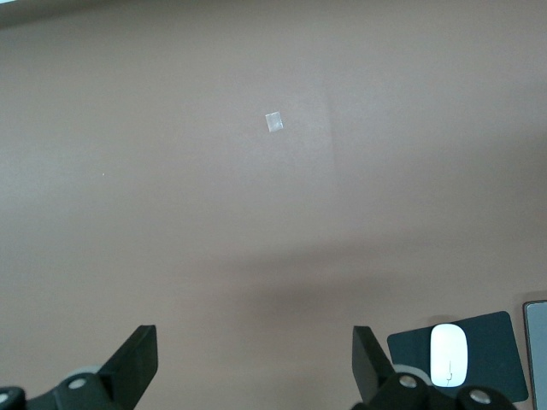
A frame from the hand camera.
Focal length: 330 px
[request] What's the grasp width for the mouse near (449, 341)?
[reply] Around 5.6 centimetres
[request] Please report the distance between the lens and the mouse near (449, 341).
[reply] Around 54.5 centimetres
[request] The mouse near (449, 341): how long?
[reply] Around 10.5 centimetres
